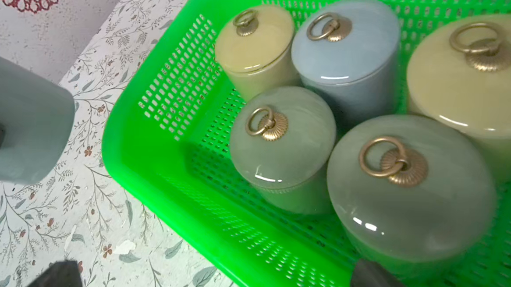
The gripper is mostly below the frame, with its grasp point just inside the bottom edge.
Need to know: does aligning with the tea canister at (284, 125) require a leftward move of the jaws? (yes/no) no
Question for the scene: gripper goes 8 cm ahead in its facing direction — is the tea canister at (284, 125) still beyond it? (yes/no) yes
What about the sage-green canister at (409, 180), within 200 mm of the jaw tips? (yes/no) yes
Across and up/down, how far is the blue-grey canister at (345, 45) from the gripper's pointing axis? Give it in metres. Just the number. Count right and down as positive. [0.097, -0.031]
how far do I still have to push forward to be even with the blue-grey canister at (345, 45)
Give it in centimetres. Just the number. 15.8
